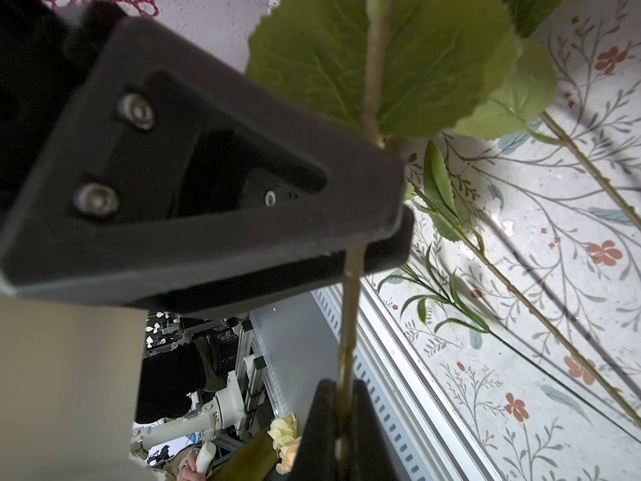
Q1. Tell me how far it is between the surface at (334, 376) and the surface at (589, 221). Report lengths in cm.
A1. Approximately 40.0 cm.

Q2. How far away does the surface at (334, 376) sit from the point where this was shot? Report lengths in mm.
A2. Its depth is about 470 mm.

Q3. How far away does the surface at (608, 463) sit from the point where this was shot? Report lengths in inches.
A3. 6.8 in from the camera.

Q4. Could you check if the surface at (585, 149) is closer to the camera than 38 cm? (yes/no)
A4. yes

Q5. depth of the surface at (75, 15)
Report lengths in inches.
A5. The surface at (75, 15) sits about 2.7 in away.

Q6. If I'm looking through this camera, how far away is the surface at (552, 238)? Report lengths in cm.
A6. Somewhere near 18.3 cm.

